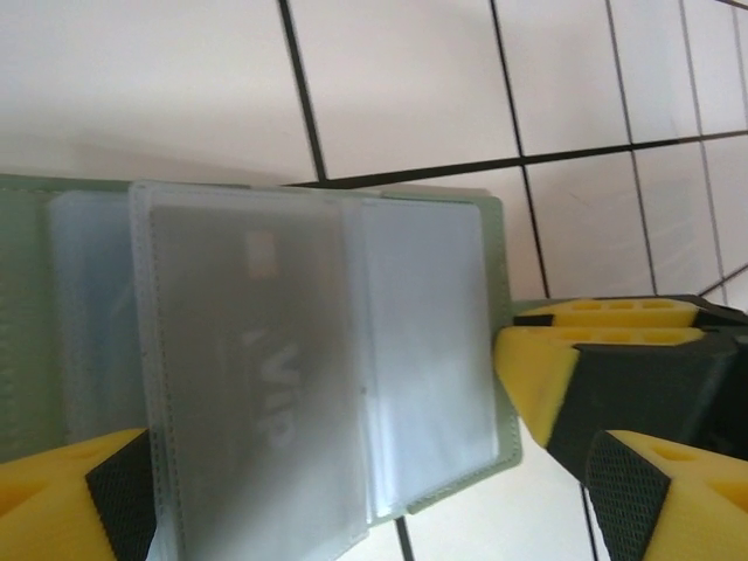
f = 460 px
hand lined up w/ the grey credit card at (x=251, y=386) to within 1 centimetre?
no
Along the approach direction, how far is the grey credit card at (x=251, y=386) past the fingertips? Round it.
Approximately 2 centimetres.
